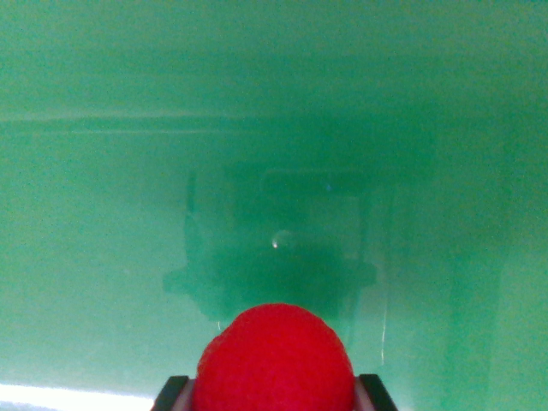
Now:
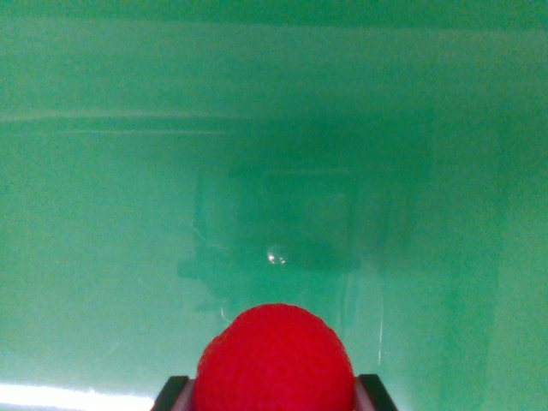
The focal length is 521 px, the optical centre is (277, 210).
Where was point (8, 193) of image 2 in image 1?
out of view
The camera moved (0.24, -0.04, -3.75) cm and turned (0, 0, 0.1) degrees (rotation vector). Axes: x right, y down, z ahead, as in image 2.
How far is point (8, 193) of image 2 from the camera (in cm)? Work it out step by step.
Same point in image 1: out of view, so can't triangulate
Estimated depth ≈ 18.8 cm
